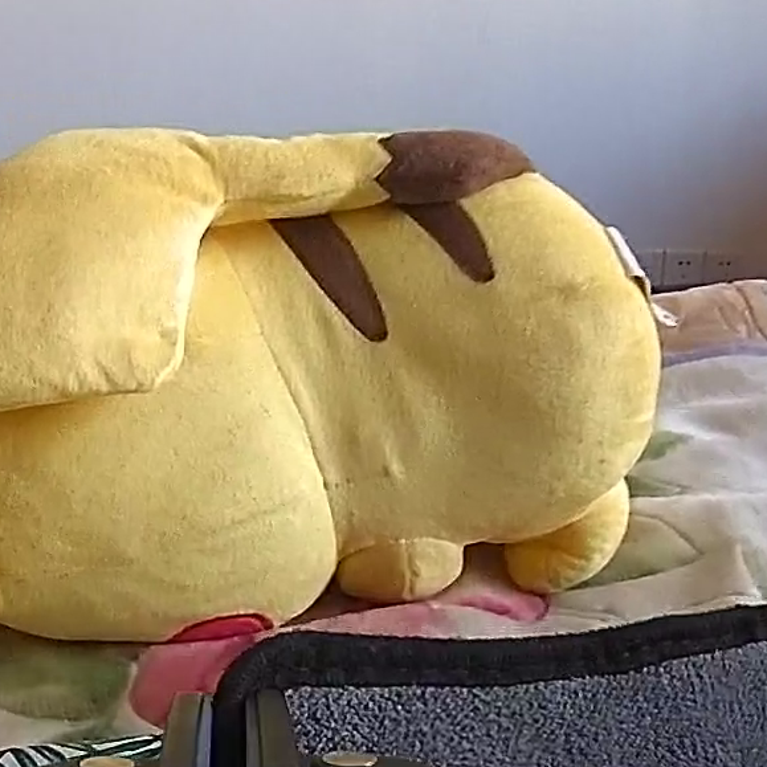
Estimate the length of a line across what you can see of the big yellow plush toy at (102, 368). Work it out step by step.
Actual span ≈ 22.1 cm
Edges: (49, 139), (166, 638)
Span in the image = sqrt((166 - 49)^2 + (638 - 139)^2) = 513 px
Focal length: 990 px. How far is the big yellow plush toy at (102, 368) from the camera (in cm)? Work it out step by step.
Distance = focal length * actual span / span in the image = 990 * 22.1 / 513 = 42.6 cm
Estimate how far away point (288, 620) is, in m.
0.443
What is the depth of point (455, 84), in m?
1.321
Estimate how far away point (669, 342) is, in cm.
69.5
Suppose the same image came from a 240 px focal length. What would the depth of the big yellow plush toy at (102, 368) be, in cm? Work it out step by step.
Distance = focal length * actual span / span in the image = 240 * 22.1 / 513 = 10.3 cm
